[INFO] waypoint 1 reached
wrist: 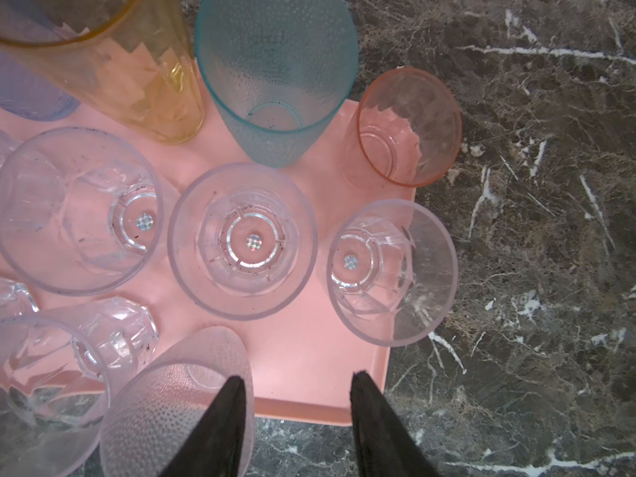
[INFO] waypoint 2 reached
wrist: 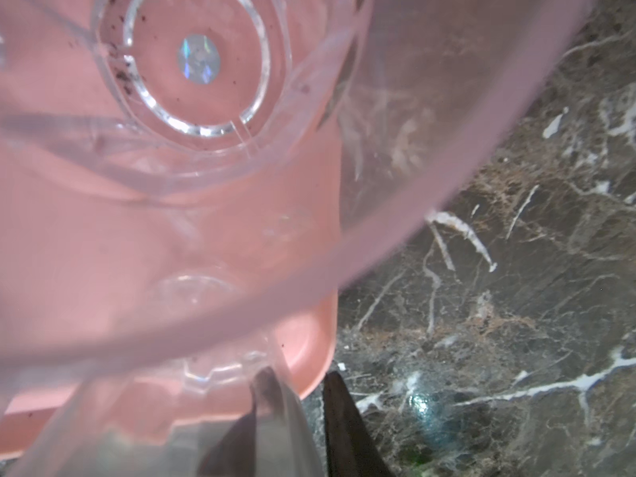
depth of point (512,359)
approx. 17.3 centimetres

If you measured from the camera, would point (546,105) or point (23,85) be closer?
point (23,85)

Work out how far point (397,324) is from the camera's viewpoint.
approx. 14.4 centimetres

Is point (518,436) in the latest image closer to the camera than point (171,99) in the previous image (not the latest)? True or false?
false

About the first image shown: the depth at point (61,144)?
approx. 13.5 centimetres

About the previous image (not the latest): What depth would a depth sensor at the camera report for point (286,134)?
approx. 12.8 centimetres

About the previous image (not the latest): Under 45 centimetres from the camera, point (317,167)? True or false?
true

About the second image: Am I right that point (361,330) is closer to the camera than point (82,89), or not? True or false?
false

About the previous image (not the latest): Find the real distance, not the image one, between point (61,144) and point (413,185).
approx. 20.7 centimetres

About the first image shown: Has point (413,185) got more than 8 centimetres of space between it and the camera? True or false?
true

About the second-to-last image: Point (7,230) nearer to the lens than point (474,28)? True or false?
true

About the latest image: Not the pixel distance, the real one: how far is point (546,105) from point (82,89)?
approx. 18.6 centimetres

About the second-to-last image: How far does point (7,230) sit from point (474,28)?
approx. 40.5 centimetres

